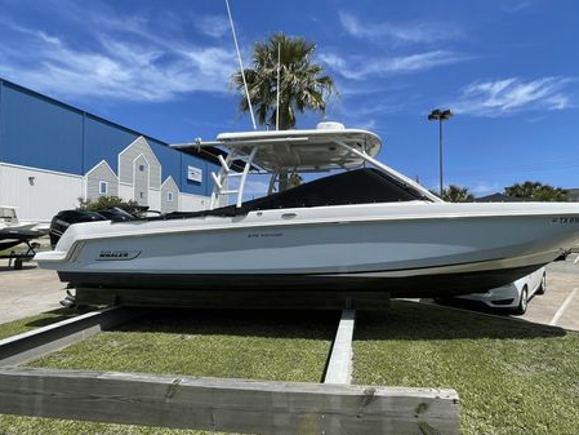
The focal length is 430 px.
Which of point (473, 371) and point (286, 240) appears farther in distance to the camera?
point (286, 240)

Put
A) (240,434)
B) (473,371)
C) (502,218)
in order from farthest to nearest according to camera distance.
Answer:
(502,218), (473,371), (240,434)

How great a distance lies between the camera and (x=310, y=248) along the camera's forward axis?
179 inches

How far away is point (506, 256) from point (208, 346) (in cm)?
314

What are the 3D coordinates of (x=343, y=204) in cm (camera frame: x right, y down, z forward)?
(59, -14, 462)

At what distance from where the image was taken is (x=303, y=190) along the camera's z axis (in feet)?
15.9

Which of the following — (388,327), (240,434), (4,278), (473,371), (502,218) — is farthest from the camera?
(4,278)

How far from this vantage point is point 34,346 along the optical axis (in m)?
4.13

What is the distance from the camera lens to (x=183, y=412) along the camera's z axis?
2.24 m

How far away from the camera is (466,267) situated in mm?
4342

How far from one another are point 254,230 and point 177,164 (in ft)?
125

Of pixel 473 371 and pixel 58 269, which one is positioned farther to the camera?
pixel 58 269

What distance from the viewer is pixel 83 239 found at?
17.4 ft

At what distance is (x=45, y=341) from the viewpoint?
428cm

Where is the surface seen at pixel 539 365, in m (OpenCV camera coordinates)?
(2.16, 1.28, 3.59)

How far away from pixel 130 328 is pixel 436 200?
3.83m

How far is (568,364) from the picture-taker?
11.8ft

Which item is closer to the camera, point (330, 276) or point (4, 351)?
point (4, 351)

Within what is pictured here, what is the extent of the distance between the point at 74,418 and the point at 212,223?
2617 millimetres

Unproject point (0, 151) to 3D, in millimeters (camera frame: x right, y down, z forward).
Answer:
(-14851, -3403, 23557)

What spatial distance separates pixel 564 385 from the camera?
317 cm

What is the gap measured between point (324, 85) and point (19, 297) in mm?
10072

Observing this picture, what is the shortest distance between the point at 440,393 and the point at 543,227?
112 inches
